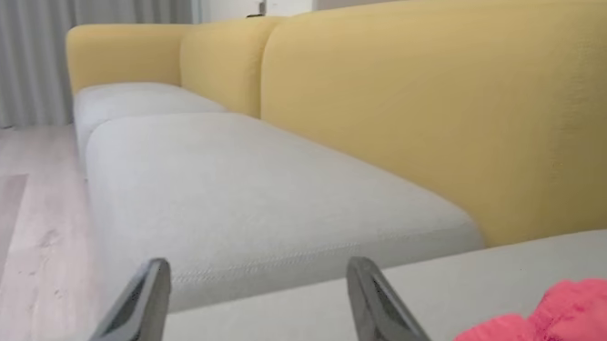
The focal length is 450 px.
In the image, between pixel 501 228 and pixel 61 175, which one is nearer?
pixel 501 228

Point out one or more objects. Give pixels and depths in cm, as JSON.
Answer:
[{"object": "yellow backrest", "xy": [467, 92], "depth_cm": 81.8}]

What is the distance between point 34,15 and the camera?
3042 mm

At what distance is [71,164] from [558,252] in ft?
7.217

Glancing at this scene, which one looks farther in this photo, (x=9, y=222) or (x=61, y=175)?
(x=61, y=175)

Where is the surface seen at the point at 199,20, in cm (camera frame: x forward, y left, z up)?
(334.9, 75.6, 107.8)

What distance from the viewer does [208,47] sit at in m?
2.103

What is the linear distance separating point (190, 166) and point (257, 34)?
3.142ft

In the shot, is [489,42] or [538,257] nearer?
[538,257]

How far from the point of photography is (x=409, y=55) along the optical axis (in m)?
0.945

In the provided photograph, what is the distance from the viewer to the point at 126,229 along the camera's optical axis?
630mm

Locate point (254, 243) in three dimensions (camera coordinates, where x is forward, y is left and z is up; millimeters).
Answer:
(574, 64, -95)

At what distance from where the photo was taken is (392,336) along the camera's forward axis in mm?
78

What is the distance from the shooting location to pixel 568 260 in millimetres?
501

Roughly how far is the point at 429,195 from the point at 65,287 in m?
0.908

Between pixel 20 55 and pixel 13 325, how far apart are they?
2775mm

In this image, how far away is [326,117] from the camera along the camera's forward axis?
124.4 centimetres

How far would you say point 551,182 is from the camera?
70.9 centimetres
